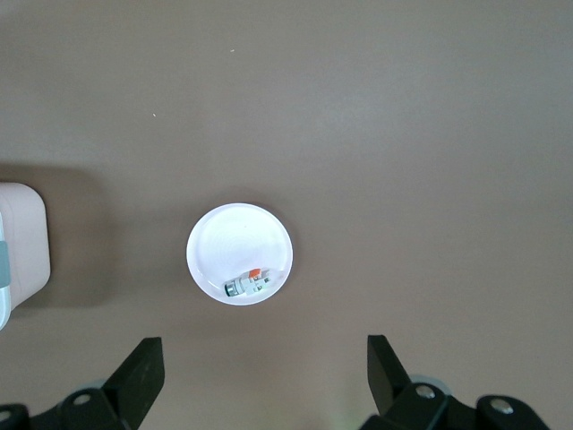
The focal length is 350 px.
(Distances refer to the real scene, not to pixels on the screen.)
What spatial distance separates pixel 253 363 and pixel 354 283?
0.25 m

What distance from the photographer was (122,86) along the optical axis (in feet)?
1.87

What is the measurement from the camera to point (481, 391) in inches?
26.67

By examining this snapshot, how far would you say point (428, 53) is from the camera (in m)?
0.57

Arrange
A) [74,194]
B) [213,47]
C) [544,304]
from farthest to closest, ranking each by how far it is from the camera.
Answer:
[544,304]
[74,194]
[213,47]

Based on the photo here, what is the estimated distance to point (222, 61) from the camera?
56.5cm

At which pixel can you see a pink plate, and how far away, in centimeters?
[235, 235], 61.2 centimeters

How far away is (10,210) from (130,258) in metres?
0.19

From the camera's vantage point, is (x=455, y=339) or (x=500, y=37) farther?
(x=455, y=339)

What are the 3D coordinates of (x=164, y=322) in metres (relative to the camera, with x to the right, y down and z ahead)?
(-0.232, 0.199, 0.644)

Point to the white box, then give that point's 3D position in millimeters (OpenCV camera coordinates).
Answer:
[23, 242], at (-407, 40, 528)

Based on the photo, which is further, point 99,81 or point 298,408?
point 298,408

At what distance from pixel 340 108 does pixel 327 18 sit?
0.14m

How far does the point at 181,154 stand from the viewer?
23.25 inches

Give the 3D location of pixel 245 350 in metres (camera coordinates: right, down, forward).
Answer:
(-0.081, 0.255, 0.656)

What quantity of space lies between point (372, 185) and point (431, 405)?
0.53m

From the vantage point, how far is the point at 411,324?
2.135ft

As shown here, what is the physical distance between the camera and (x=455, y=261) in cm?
63.0

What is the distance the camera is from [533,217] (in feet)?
2.02
